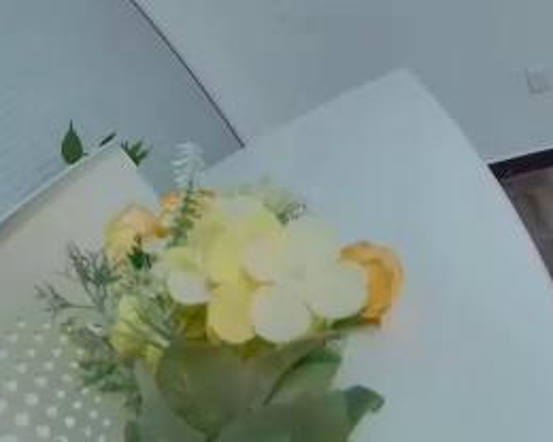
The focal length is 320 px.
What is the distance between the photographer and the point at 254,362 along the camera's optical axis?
7.8 centimetres

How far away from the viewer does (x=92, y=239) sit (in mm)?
215

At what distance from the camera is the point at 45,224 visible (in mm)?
174

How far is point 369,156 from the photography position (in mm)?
317

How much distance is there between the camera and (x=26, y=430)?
0.098 m

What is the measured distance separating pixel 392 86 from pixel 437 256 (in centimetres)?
36.9

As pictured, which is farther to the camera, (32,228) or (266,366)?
(32,228)

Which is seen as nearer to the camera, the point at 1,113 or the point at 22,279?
the point at 22,279

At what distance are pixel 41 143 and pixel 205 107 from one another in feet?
2.187

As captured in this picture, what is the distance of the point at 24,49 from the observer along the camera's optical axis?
2.050 ft

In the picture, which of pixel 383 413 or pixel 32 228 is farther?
pixel 32 228

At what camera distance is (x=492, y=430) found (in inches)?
3.48

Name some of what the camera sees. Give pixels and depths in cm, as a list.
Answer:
- blooms (256,270): 7.7 cm

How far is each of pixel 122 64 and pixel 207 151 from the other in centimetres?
37.7

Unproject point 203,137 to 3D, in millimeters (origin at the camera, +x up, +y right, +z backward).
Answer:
(290, -238, -1101)

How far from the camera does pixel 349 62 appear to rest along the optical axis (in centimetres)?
125.2

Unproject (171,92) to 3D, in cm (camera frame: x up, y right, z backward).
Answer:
(43.4, -32.5, -103.8)

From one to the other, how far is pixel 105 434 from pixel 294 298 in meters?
0.151
